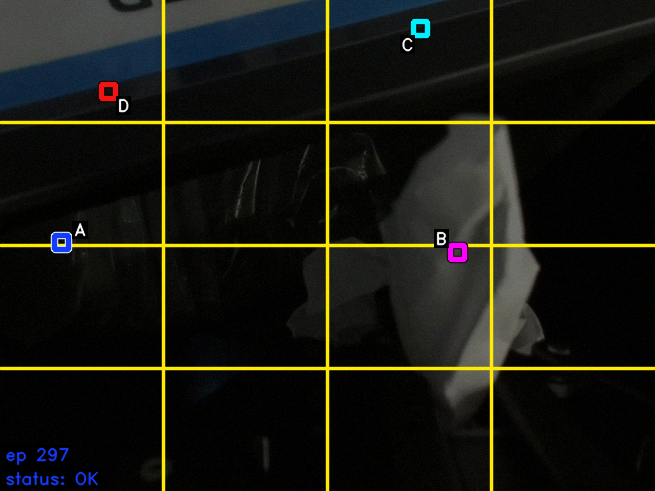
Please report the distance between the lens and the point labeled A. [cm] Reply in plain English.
About 33.9 centimetres from the camera.
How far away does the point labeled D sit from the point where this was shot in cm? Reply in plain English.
Estimated at 13.0 centimetres.
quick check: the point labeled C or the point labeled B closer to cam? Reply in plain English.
The point labeled B is closer.
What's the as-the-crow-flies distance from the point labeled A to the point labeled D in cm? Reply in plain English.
roughly 24.7 centimetres
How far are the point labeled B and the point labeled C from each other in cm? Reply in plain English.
Looks like 7.5 centimetres.
